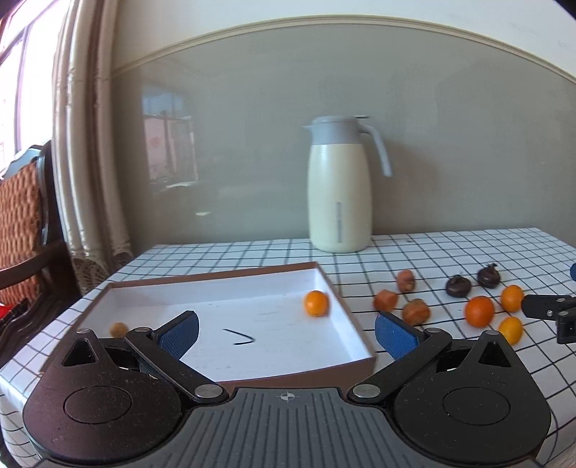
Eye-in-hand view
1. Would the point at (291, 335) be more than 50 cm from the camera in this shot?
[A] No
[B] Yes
[A] No
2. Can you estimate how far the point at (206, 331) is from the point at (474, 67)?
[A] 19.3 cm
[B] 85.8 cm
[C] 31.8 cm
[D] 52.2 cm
[B] 85.8 cm
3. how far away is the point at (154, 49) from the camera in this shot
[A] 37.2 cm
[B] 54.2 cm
[B] 54.2 cm
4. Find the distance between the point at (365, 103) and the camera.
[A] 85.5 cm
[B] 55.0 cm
[B] 55.0 cm
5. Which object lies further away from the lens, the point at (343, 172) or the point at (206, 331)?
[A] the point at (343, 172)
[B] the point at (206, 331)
[A] the point at (343, 172)
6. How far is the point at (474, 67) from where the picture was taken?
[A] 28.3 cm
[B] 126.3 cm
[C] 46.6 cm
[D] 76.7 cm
[C] 46.6 cm
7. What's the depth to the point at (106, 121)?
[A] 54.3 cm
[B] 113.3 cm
[A] 54.3 cm
